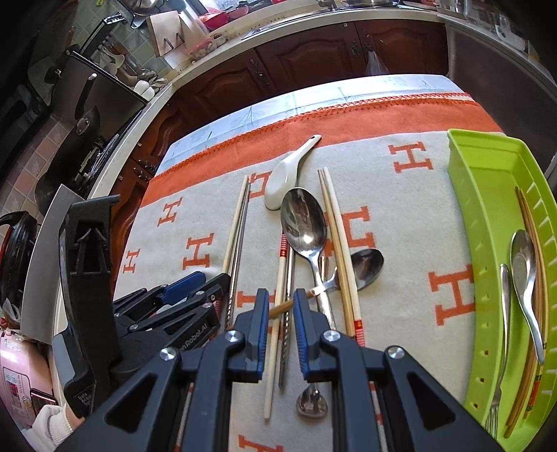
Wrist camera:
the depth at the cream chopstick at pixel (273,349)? 6.3 inches
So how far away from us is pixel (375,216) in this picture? 7.1 inches
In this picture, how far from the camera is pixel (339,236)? 6.9 inches
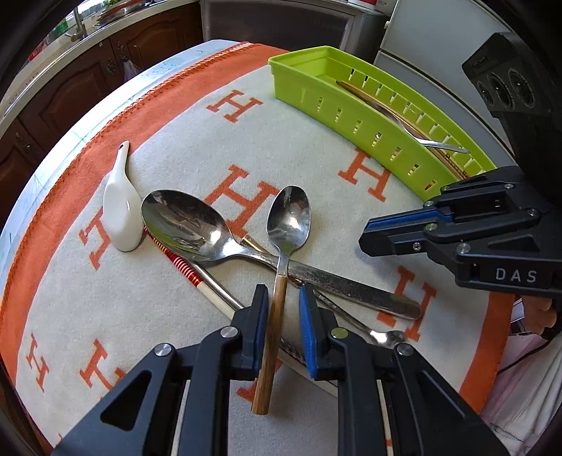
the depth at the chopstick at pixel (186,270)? 4.9 inches
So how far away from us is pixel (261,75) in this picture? 8.5 inches
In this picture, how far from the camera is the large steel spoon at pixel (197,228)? 4.9 inches
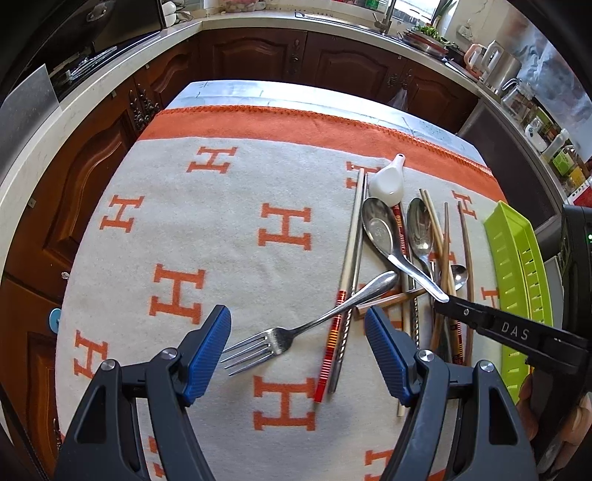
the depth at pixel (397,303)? 7.1 inches
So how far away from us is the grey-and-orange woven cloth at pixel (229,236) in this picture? 7.5 inches
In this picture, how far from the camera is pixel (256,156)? 9.3 inches
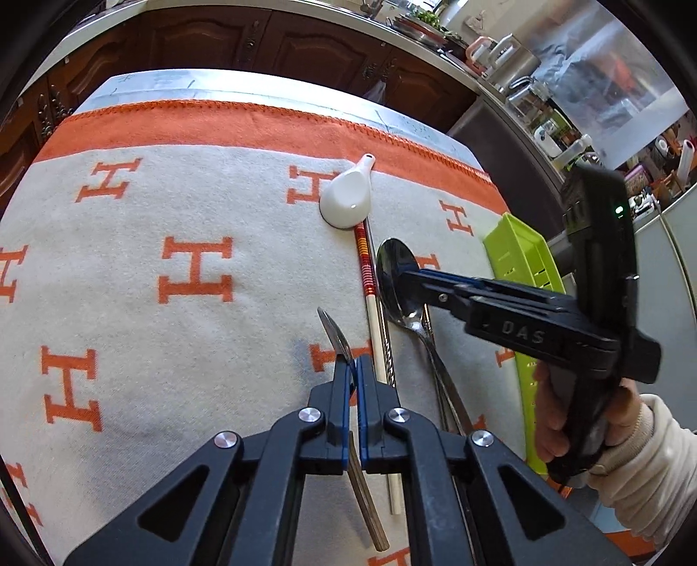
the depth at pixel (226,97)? 8.6 inches
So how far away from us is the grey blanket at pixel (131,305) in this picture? 4.5 inches
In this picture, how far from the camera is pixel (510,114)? 23.5 inches
